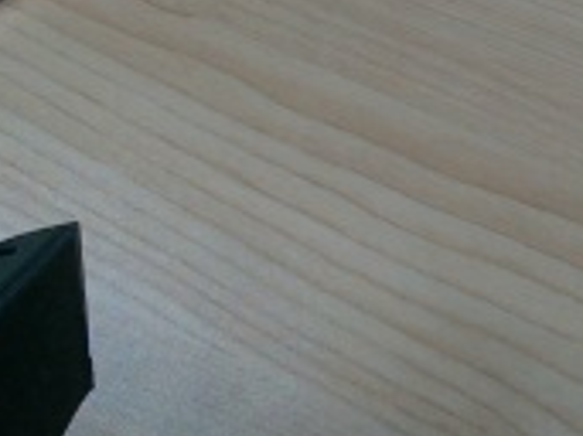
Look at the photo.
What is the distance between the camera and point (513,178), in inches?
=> About 6.8 in from the camera.
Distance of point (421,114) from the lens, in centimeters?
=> Maybe 18.5 cm.
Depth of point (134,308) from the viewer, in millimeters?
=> The camera is 136 mm from point (134,308).
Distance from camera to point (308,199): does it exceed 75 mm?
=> yes
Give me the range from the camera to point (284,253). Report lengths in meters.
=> Looks like 0.149 m.
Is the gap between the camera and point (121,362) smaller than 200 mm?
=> yes
